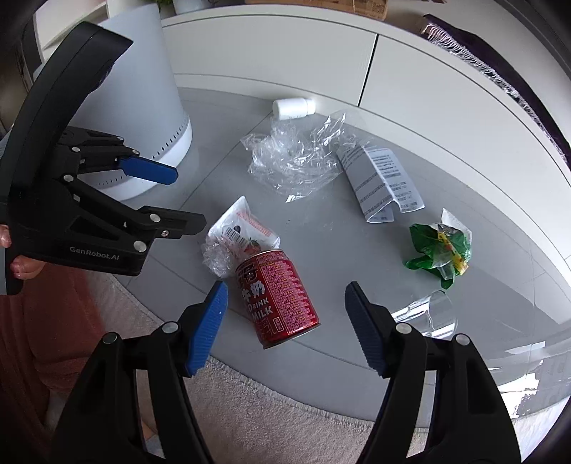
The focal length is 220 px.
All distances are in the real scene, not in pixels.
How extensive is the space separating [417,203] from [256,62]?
434 mm

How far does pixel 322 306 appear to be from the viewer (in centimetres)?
24.4

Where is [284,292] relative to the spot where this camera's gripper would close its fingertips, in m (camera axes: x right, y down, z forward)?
(-0.001, 0.020, 0.064)

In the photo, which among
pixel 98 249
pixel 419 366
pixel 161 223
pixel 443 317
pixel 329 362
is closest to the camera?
pixel 419 366

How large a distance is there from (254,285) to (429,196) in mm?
344

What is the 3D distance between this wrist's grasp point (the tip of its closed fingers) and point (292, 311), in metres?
0.066

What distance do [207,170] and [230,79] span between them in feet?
0.966

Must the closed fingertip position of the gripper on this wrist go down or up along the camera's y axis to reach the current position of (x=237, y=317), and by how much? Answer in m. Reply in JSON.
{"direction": "down", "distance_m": 0.063}

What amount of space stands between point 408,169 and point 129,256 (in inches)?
17.33

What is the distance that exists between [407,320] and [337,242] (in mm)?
144

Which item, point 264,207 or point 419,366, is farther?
point 264,207

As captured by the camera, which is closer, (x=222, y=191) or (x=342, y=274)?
(x=342, y=274)

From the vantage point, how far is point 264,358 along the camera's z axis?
8.31 inches

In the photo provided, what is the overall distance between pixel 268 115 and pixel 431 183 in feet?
1.197

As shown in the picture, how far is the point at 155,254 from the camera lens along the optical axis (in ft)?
0.866

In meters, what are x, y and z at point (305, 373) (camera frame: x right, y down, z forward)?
(0.022, 0.158, 0.204)

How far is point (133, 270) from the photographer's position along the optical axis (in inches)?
3.56

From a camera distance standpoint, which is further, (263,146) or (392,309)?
(263,146)

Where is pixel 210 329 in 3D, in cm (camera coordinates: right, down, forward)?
(-3.3, 4.4, 8.6)

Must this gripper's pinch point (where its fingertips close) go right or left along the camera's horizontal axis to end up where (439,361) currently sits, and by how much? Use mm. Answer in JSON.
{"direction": "right", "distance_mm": 59}

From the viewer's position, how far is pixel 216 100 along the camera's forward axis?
0.454 metres

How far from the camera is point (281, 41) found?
31.8 centimetres

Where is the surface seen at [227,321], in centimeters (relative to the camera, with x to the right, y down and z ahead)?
(-6.6, 10.5, 22.9)

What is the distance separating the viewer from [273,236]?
24.1 centimetres

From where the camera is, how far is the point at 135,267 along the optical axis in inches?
3.55

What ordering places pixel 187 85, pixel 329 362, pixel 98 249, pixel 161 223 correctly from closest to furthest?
pixel 98 249, pixel 161 223, pixel 329 362, pixel 187 85

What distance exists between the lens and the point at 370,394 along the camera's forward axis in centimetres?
18.9
